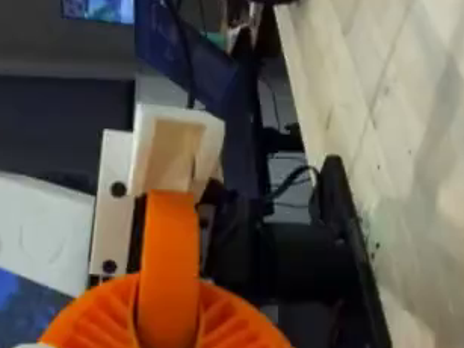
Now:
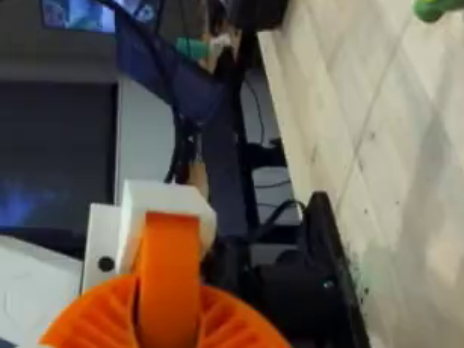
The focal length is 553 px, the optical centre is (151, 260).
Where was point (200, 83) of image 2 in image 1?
[217, 64]
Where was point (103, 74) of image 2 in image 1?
[120, 72]
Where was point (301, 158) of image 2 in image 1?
[316, 126]
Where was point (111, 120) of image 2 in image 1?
[127, 117]
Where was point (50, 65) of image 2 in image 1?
[69, 62]
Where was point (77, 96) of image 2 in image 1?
[95, 92]
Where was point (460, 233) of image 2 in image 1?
out of view
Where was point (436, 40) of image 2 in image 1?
out of view
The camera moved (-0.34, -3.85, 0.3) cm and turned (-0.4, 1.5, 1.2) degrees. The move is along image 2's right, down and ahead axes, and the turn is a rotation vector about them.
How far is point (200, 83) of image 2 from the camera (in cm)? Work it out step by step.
Same point in image 1: (217, 64)
Lens distortion: small
Without the rotation = (217, 64) rotated by (0.4, -1.5, -1.2) degrees = (198, 59)
Parallax in y = 59 - 83 = -24 px
Pixels from centre = 59 - 260 = -201 px
Depth = (focal length × move down - pixels from centre × move ahead) / parallax = (553 × (-3.85) - (-201) × 0.3) / (-24) = (-2129.05 - (-60.3)) / (-24) = -2068.75 / (-24) = 86.2 cm
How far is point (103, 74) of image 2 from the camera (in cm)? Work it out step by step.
Same point in image 1: (120, 72)
Lens distortion: small
Without the rotation = (120, 72) rotated by (0.4, -1.5, -1.2) degrees = (101, 68)
Parallax in y = 68 - 74 = -6 px, too small to triangulate
Depth by eye ≈ 335.0 cm
